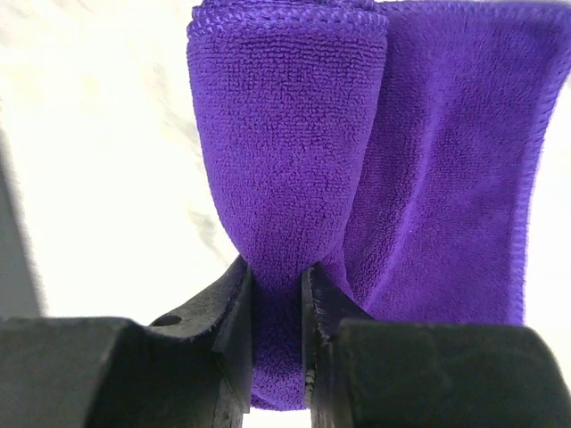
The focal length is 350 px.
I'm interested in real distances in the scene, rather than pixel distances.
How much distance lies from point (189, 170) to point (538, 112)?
0.150m

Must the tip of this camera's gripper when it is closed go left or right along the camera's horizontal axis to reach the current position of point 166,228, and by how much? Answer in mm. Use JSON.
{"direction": "left", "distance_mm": 59}

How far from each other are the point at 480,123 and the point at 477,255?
5.9cm

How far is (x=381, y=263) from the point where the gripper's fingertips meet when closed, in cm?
4.4

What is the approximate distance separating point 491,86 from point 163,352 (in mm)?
147

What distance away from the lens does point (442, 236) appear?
155 millimetres

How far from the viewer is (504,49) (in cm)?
12.8

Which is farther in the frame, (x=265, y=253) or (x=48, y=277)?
(x=48, y=277)

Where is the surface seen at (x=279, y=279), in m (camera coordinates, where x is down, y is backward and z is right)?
(0.021, -0.108, -0.004)

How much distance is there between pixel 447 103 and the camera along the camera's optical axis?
135 millimetres

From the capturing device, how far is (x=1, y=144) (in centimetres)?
17.1

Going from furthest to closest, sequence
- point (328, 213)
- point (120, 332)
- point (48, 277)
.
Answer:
point (48, 277) > point (328, 213) > point (120, 332)

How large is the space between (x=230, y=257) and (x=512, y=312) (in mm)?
138

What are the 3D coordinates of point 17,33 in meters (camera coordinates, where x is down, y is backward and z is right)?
(-0.079, -0.153, -0.121)

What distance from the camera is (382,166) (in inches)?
5.56

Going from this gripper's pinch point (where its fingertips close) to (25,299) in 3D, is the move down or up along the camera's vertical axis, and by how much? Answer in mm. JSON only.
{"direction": "down", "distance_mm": 32}

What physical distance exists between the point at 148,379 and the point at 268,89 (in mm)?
82

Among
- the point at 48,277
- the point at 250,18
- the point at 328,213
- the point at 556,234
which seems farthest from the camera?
the point at 48,277

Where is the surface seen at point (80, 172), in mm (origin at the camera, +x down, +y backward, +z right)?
(-20, -173, -105)

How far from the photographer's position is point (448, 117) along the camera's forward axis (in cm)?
13.7

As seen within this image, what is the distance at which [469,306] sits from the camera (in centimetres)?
16.4

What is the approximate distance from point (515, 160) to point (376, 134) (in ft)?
0.193

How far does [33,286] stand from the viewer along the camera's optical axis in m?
0.198

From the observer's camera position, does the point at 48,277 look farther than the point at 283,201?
Yes

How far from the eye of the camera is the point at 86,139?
16.7 cm

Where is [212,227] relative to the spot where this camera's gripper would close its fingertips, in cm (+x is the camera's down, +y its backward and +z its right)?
(-1.1, -2.7, -3.5)

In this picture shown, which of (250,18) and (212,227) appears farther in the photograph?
(212,227)
